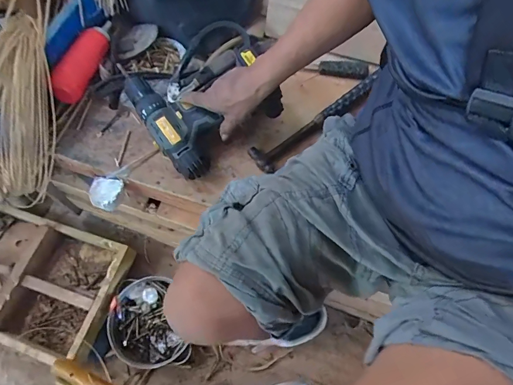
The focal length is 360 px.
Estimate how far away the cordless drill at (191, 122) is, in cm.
58.3
